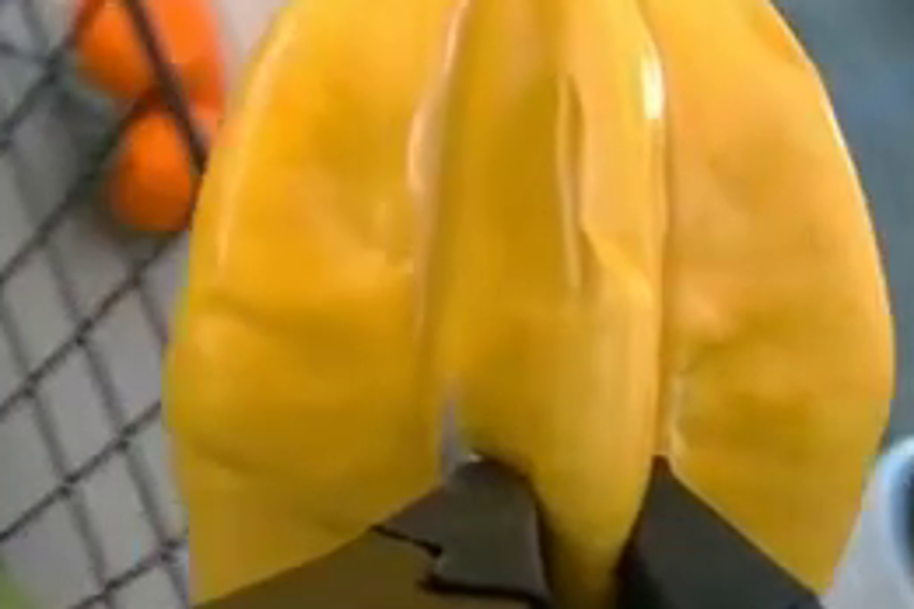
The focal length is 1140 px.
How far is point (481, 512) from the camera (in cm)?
8.5
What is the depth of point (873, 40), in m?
2.500
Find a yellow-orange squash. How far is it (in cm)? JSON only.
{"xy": [534, 257], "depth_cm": 9.4}
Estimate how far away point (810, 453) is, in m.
0.109
